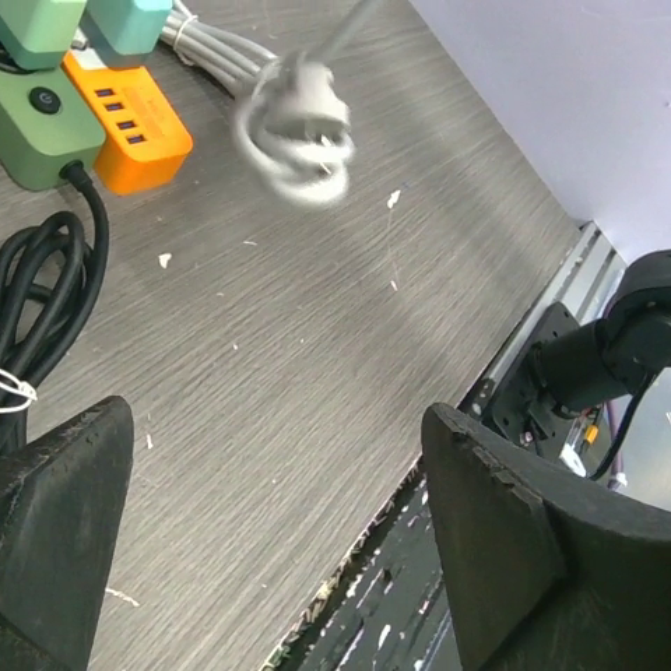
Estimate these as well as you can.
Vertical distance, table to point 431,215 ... 0.0 inches
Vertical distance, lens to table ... 10.6 inches
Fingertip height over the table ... 5.9 inches
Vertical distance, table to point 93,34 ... 1.5 inches
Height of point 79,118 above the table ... 1.2 inches
